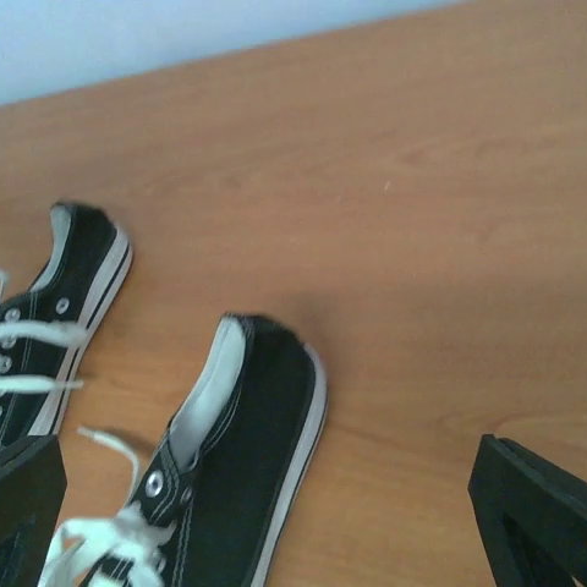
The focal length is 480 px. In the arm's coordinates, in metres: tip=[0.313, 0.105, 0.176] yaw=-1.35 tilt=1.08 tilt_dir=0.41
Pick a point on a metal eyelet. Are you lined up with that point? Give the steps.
Metal eyelet: at (153, 488)
Where the gripper would land, going straight down: (385, 554)
Offset right in the picture ~ -0.093 m
Offset up in the picture ~ 0.023 m
Picture right, in the arm's axes = (cos(yaw), sin(yaw)) = (cos(-1.35), sin(-1.35)) = (0.219, -0.976)
Picture up, in the arm's axes = (-sin(yaw), cos(yaw)) = (0.976, 0.219)
Move = offset right * picture right + offset up * picture up = -0.093 * (0.219, -0.976) + 0.023 * (0.976, 0.219) = (0.002, 0.096) m
New position = tip + move = (0.313, 0.105) + (0.002, 0.096) = (0.315, 0.201) m
Distance to move = sqrt(0.002**2 + 0.096**2) = 0.096 m
Lined up (within 0.02 m)? 0.096 >= 0.02, so no
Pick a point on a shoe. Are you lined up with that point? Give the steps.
Shoe: at (22, 357)
Where the gripper would land, going straight down: (385, 554)
Offset right in the picture ~ -0.226 m
Offset up in the picture ~ 0.121 m
Picture right, in the arm's axes = (cos(yaw), sin(yaw)) = (cos(-1.35), sin(-1.35)) = (0.219, -0.976)
Picture up, in the arm's axes = (-sin(yaw), cos(yaw)) = (0.976, 0.219)
Move = offset right * picture right + offset up * picture up = -0.226 * (0.219, -0.976) + 0.121 * (0.976, 0.219) = (0.069, 0.247) m
New position = tip + move = (0.313, 0.105) + (0.069, 0.247) = (0.382, 0.352) m
Distance to move = sqrt(0.069**2 + 0.247**2) = 0.256 m
Lined up (within 0.02 m)? 0.256 >= 0.02, so no
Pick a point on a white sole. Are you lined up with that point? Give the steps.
White sole: at (316, 416)
Where the gripper would land, going straight down: (385, 554)
Offset right in the picture ~ -0.026 m
Offset up in the picture ~ 0.064 m
Picture right, in the arm's axes = (cos(yaw), sin(yaw)) = (cos(-1.35), sin(-1.35)) = (0.219, -0.976)
Picture up, in the arm's axes = (-sin(yaw), cos(yaw)) = (0.976, 0.219)
Move = offset right * picture right + offset up * picture up = -0.026 * (0.219, -0.976) + 0.064 * (0.976, 0.219) = (0.057, 0.039) m
New position = tip + move = (0.313, 0.105) + (0.057, 0.039) = (0.370, 0.144) m
Distance to move = sqrt(0.057**2 + 0.039**2) = 0.069 m
Lined up (within 0.02 m)? 0.069 >= 0.02, so no
